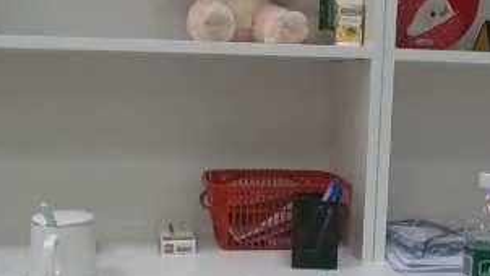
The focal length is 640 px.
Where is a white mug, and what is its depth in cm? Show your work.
Position in the image: (62, 247)
Edges: (30, 250), (96, 250)
Apparent size = 96 - 30 = 66 px
Real size ~ 8.6 cm
Depth = focal length * real size / apparent size = 640 * 8.6 / 66 = 83.4 cm
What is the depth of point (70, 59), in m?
1.154
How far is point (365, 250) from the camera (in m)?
1.036
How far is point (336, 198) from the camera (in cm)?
100.9
